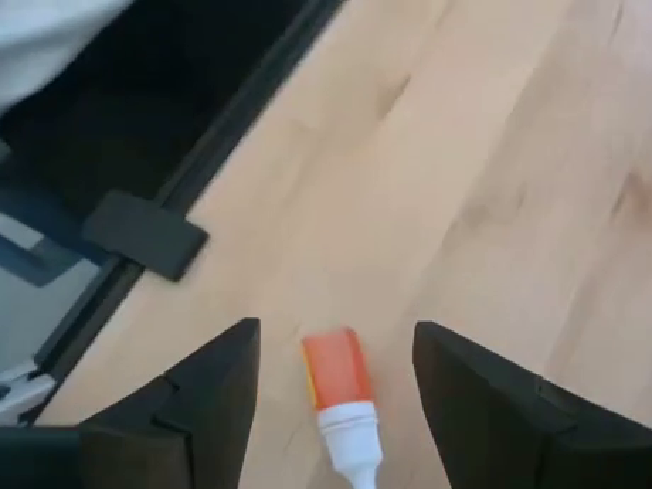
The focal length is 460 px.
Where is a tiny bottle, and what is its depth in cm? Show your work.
Position in the image: (332, 353)
Endpoints: (318, 420), (375, 409)
Span in the image = √((375 − 318)² + (420 − 409)²) = 58 px
Actual span ≈ 1.8 cm
Depth = focal length × actual span / span in the image = 460 × 1.8 / 58 = 14.3 cm
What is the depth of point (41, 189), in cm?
68.4
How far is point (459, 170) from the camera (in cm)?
18.2
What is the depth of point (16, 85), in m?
0.584
